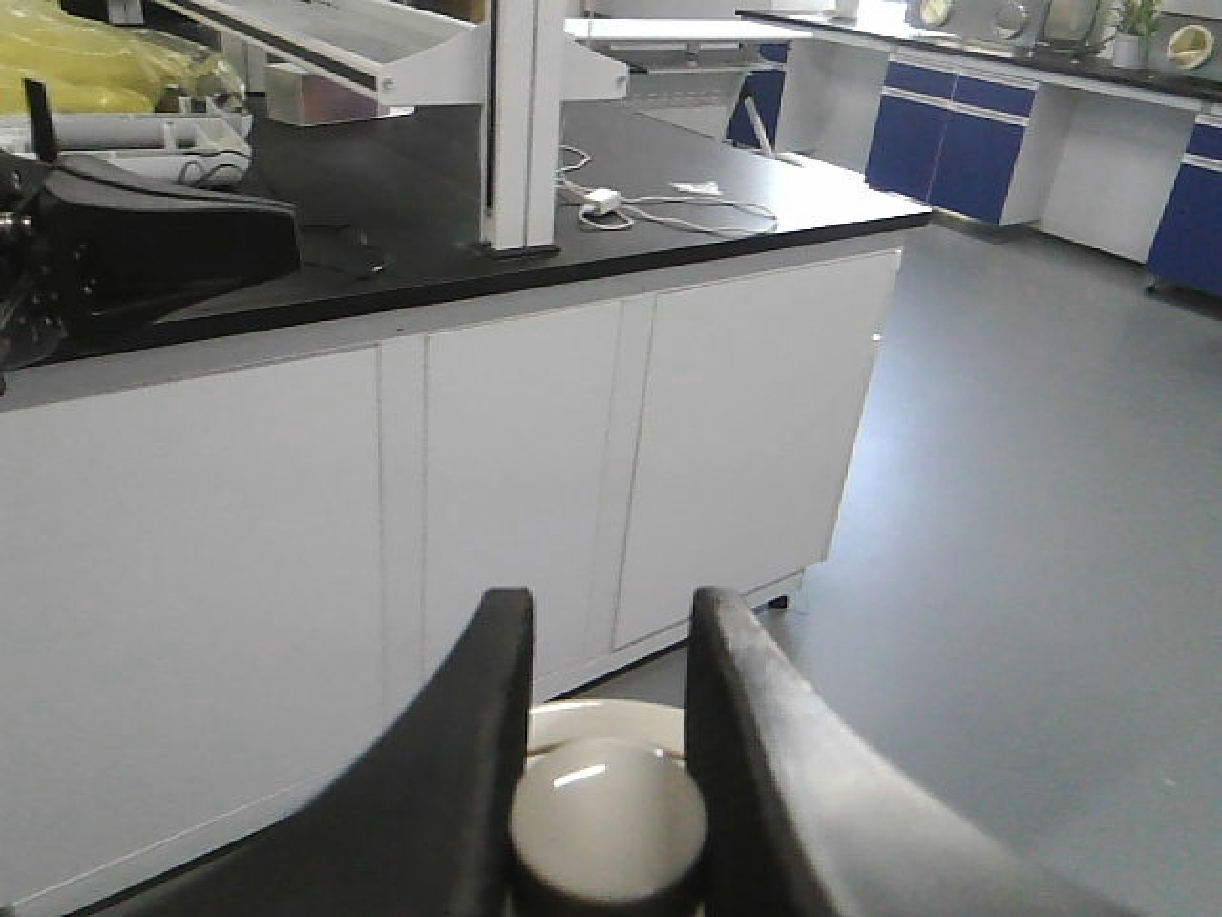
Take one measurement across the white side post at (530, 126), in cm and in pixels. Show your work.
Actual span ≈ 8.9 cm
Edges: (485, 124), (559, 128)
Apparent span = √((559 − 485)² + (128 − 124)²) = 74 px
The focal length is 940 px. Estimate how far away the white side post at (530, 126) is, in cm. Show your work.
Distance = focal length × actual span ÷ apparent span = 940 × 8.9 ÷ 74 = 113.1 cm
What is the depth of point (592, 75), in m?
1.155
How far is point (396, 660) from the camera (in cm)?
128.9
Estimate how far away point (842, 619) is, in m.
1.822
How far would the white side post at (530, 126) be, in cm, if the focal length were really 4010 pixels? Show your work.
Distance = focal length × actual span ÷ apparent span = 4010 × 8.9 ÷ 74 = 482.3 cm
